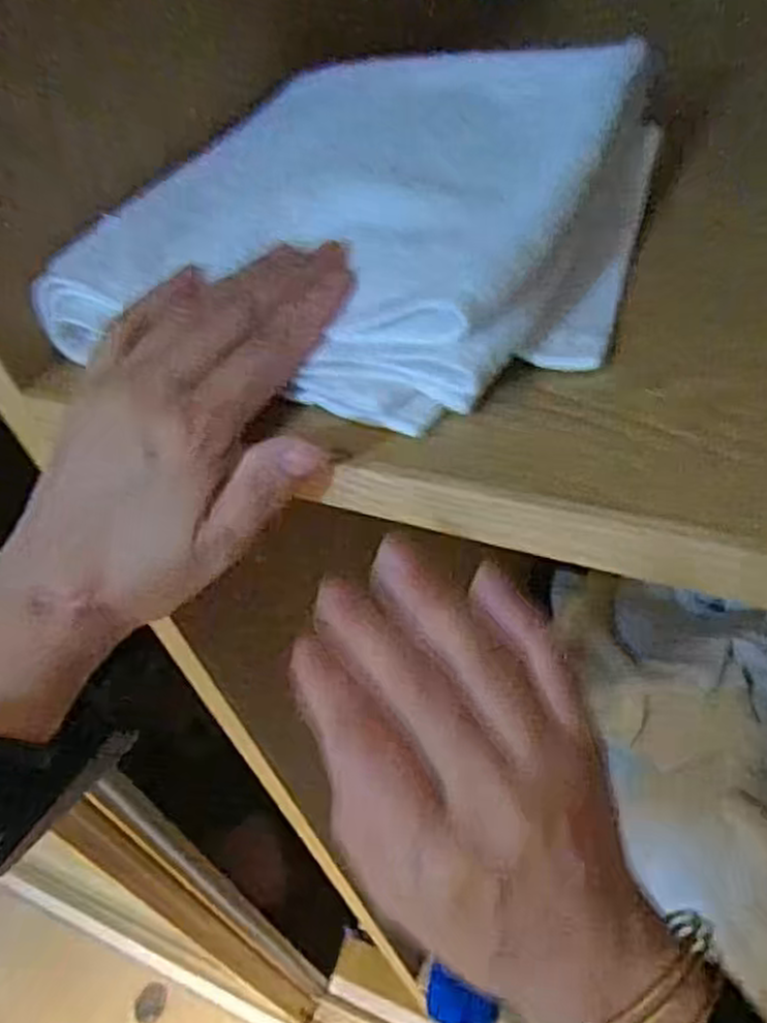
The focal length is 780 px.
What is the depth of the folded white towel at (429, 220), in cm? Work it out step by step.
Opposite edges: (32, 285), (638, 239)
Actual size ≈ 24.1 cm
Size in the image = √((638 − 32)² + (285 − 239)²) = 608 px
Distance from the camera = focal length × actual size ÷ size in the image = 780 × 24.1 ÷ 608 = 30.9 cm
